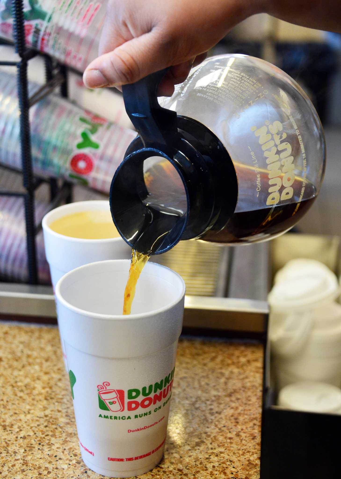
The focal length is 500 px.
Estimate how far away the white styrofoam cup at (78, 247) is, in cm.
61.6
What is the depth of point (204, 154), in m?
0.534
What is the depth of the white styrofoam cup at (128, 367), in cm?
48.6
